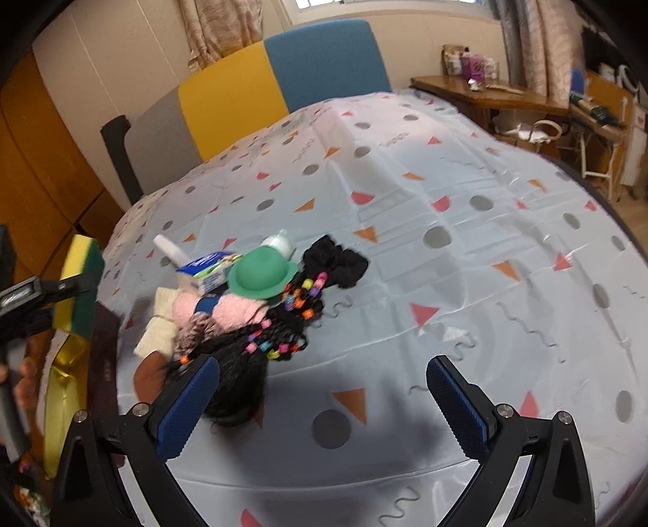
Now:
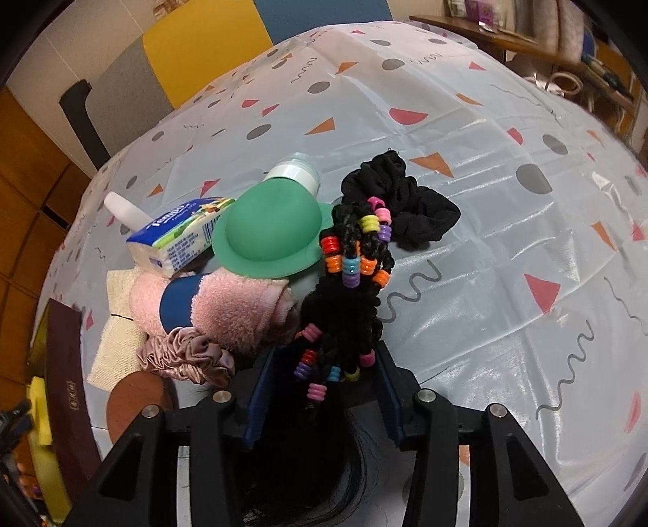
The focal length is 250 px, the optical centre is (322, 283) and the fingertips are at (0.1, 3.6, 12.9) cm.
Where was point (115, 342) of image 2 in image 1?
[156, 332]
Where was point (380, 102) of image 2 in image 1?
[346, 186]
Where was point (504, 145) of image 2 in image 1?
[422, 215]
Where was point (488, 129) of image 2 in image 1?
[415, 204]
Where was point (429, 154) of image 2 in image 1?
[366, 227]
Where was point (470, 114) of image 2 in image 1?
[404, 193]
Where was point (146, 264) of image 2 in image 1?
[187, 287]
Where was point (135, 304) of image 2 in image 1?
[177, 309]
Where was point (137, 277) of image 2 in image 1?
[179, 294]
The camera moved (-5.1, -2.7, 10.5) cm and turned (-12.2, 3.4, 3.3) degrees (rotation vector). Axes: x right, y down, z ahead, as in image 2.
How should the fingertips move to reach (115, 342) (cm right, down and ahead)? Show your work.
In image 1: (156, 332)
Lens distortion: significant, but it mostly cancels in the depth
With the camera's turn undone = (156, 332) rotated by (12.2, -3.4, -3.3) degrees = (140, 289)
Parallax in y = 289 - 342 = -53 px
Pixels from centre = 289 - 283 = 6 px
Depth = (focal length · move down - pixels from centre · move ahead) / parallax = (250 · (-2.7) - 6 · 10.5) / (-53) = (-675 - 63) / (-53) = -738 / (-53) = 13.9 cm
Right of the camera ≈ -16.0 cm
Down from the camera ≈ 4.6 cm
Offset = (right, down, depth) - fingertips = (-16.0, 4.6, 13.9) - (0.1, 3.6, 12.9) = (-16.1, 1.0, 1.0) cm
If I closed now, would that point be between the fingertips? no
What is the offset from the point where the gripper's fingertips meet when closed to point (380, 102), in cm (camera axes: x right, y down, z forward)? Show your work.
In image 1: (346, 186)
Lens distortion: too large to triangulate
Estimated depth ≈ 19.8 cm
Right of the camera ≈ 5.8 cm
Down from the camera ≈ -18.2 cm
Offset = (right, down, depth) - fingertips = (5.8, -18.2, 19.8) - (0.1, 3.6, 12.9) = (5.7, -21.8, 6.9) cm
If I closed now, would that point be between the fingertips? no
